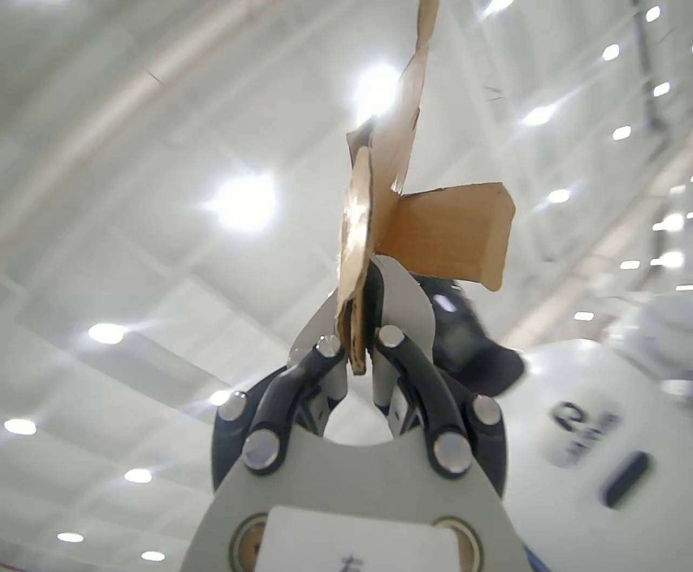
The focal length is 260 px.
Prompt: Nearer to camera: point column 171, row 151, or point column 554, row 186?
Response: Point column 171, row 151

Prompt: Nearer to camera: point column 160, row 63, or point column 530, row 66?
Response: Point column 160, row 63

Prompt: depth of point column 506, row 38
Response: 3.88m

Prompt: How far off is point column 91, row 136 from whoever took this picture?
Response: 3.39m

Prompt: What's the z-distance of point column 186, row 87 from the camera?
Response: 3.78m

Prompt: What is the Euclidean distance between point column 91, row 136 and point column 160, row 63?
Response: 1.41m

